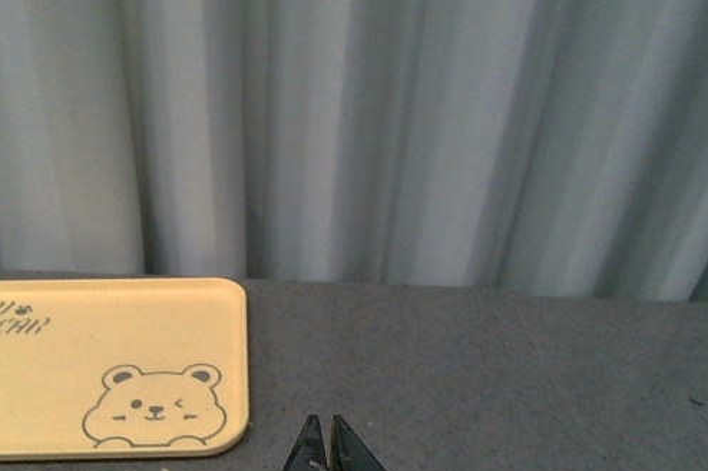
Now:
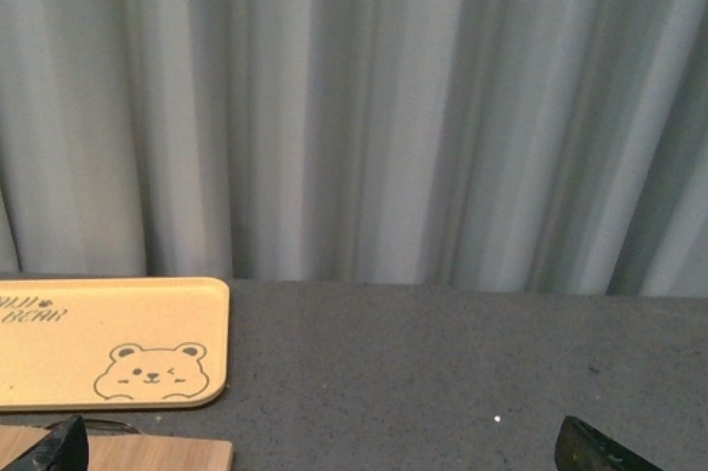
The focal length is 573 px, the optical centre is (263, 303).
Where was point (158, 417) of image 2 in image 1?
[164, 469]
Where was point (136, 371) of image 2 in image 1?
[136, 403]
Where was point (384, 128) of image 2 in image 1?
[435, 100]
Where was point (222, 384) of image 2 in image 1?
[244, 422]
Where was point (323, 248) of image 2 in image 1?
[354, 243]
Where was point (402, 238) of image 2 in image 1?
[449, 233]
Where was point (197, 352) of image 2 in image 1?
[209, 377]
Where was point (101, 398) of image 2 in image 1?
[91, 442]
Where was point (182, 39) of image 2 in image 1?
out of view
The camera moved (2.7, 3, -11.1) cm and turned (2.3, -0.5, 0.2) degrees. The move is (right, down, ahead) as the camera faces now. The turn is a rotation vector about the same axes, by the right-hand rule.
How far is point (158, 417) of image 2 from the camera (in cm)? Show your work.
In image 1: (164, 469)
Lens distortion: small
Without the rotation = (164, 469) rotated by (-2.3, 0.5, -0.2) degrees = (169, 494)
Disparity in y = 494 - 417 = 77 px
Pixels from centre = 494 - 303 = 191 px
Depth = (focal length · move down - pixels from centre · move ahead) / disparity = (573 · 3 - 191 · (-11.1)) / 77 = (1719 - (-2120.1)) / 77 = 3839.1 / 77 = 49.9 cm
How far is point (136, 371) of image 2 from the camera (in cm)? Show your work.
In image 1: (136, 403)
Lens distortion: small
Without the rotation = (136, 403) rotated by (-2.3, 0.5, -0.2) degrees = (141, 427)
Disparity in y = 427 - 371 = 56 px
Pixels from centre = 427 - 303 = 124 px
Depth = (focal length · move down - pixels from centre · move ahead) / disparity = (573 · 3 - 124 · (-11.1)) / 56 = (1719 - (-1376.4)) / 56 = 3095.4 / 56 = 55.3 cm
